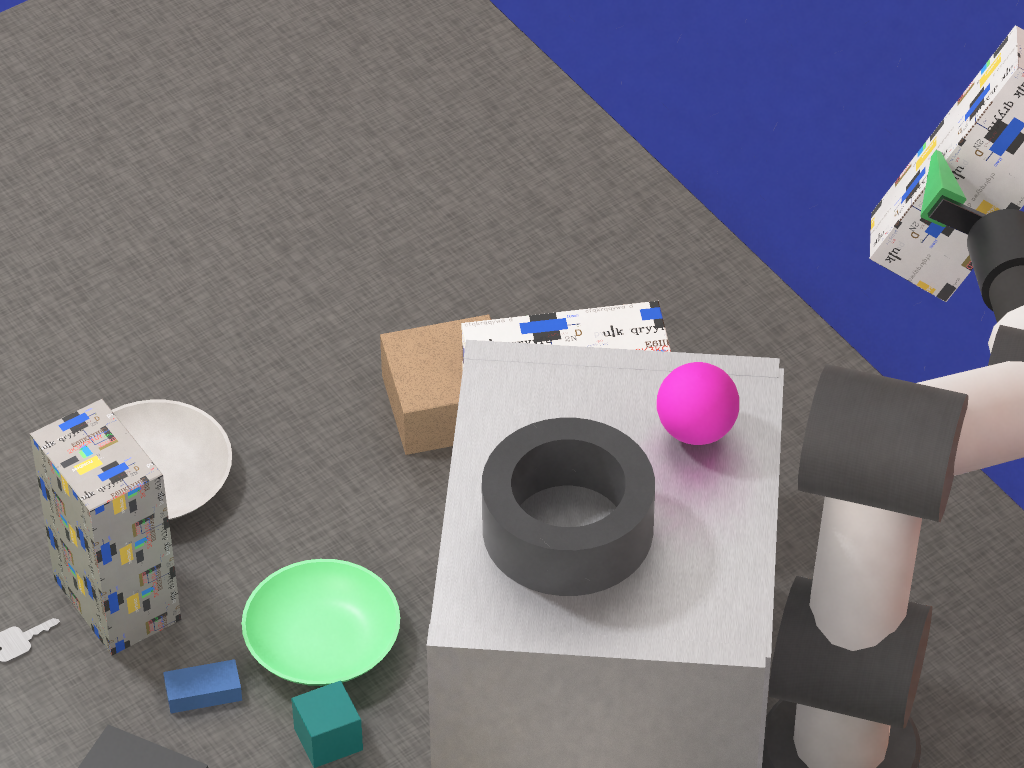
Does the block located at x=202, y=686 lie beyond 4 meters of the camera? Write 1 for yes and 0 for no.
0
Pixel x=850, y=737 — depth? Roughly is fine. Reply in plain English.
2.5 meters from the camera.
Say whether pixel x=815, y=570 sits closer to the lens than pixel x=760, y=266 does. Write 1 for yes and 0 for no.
1
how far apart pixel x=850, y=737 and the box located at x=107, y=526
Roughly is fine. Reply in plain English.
They're about 0.6 meters apart.
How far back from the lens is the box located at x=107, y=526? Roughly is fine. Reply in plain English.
About 2.5 meters from the camera.
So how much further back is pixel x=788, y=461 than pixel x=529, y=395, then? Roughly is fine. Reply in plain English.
Just about 0.4 meters.
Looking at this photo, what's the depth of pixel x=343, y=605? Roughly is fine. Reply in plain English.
Estimated at 2.6 meters.
